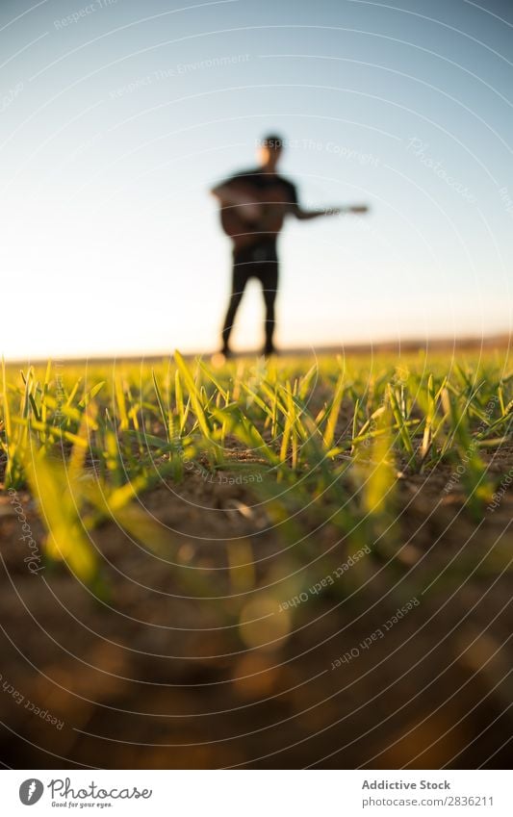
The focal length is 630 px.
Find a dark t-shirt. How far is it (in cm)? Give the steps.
Position in the image: (269, 200)
Endpoints: (258, 167), (274, 241)
Apparent size = √((274 − 258)² + (241 − 167)²) = 76 px
True size ≈ 56.1 cm
Distance from the camera = focal length × true size / apparent size = 630 × 56.1 / 76 = 465.0 cm
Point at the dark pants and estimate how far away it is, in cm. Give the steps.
Position in the image: (267, 277)
Endpoints: (227, 345), (260, 243)
Apparent size = √((260 − 227)² + (345 − 243)²) = 107 px
True size ≈ 83.1 cm
Distance from the camera = focal length × true size / apparent size = 630 × 83.1 / 107 = 489.3 cm
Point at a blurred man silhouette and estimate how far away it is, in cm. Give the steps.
Position in the image: (259, 230)
Endpoints: (228, 355), (270, 134)
Apparent size = √((270 − 228)² + (355 − 134)²) = 225 px
True size ≈ 169.8 cm
Distance from the camera = focal length × true size / apparent size = 630 × 169.8 / 225 = 475.4 cm
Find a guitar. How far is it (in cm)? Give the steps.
Position in the image: (265, 213)
Endpoints: (220, 217), (365, 205)
Apparent size = √((365 − 220)² + (217 − 205)²) = 145 px
True size ≈ 110.1 cm
Distance from the camera = focal length × true size / apparent size = 630 × 110.1 / 145 = 478.4 cm
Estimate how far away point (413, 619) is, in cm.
129.3
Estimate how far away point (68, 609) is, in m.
1.305
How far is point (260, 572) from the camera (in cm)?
135.2
